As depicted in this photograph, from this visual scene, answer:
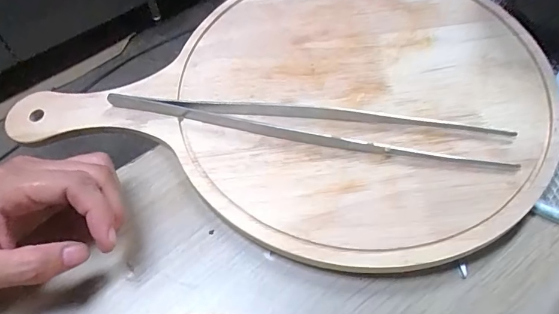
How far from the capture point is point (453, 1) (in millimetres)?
377

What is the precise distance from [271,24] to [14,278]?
0.894 ft

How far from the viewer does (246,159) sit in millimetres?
294

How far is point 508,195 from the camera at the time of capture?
0.882ft

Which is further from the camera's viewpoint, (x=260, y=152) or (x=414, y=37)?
(x=414, y=37)

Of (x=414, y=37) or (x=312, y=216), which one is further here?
(x=414, y=37)

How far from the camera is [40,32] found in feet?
3.750

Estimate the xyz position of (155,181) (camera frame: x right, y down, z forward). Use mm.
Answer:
(-90, 18, 299)

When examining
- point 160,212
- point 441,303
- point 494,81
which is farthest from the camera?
point 494,81

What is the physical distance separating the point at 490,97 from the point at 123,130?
28.1 cm

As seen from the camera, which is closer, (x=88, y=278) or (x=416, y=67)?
(x=88, y=278)

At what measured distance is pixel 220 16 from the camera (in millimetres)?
375

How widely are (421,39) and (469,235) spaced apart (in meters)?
0.177

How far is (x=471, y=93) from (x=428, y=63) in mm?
42

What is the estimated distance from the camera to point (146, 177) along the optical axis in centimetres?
30.0

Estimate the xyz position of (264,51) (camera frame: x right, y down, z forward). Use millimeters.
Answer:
(-13, -90, 349)

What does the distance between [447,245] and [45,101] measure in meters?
0.320

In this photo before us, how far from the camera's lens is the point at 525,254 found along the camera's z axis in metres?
0.268

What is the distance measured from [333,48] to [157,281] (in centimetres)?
22.7

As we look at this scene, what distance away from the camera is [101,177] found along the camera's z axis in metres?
0.243

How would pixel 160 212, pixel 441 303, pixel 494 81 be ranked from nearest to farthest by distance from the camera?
pixel 441 303 → pixel 160 212 → pixel 494 81

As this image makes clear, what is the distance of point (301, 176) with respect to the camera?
11.13 inches

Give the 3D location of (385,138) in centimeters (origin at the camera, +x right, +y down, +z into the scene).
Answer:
(7.6, -1.3, 29.6)
